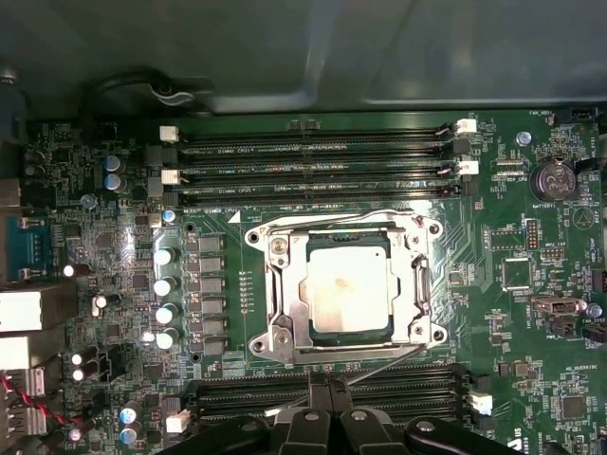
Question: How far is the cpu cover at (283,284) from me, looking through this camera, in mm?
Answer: approx. 188mm

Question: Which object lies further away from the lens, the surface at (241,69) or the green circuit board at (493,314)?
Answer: the green circuit board at (493,314)

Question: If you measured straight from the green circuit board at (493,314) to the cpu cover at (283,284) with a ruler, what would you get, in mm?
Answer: approx. 114mm

